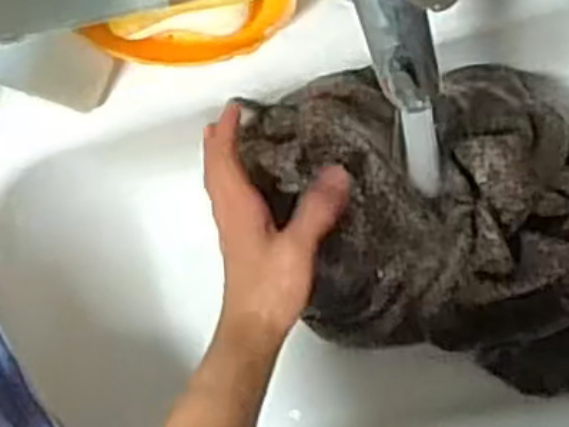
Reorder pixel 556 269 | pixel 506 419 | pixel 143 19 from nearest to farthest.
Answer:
pixel 143 19 → pixel 556 269 → pixel 506 419

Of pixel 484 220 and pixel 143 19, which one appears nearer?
pixel 143 19

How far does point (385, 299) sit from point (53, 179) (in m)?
0.25

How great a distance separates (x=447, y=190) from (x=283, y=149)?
0.11 m

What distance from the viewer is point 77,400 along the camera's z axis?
66.9cm

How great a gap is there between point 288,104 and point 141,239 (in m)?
0.17

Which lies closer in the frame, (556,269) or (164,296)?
(556,269)

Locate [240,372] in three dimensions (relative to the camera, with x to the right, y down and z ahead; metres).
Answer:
(-0.024, 0.086, 0.520)

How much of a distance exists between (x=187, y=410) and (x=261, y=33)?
222 millimetres

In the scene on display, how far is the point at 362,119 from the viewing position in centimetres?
58.1

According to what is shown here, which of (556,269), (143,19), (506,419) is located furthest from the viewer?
(506,419)

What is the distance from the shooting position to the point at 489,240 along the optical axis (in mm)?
623

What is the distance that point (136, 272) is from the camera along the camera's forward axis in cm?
71.6

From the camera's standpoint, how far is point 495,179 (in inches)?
24.15

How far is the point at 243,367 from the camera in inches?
20.57

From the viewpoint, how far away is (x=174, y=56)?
0.58 m

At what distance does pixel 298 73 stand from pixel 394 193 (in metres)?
0.10

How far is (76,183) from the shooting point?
688 millimetres

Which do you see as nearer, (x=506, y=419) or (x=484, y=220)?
(x=484, y=220)

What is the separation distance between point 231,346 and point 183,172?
8.92 inches

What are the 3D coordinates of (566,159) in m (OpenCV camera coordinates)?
(0.189, -0.036, 0.657)

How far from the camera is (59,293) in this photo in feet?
2.21

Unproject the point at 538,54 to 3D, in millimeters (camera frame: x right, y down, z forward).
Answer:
(177, -110, 683)
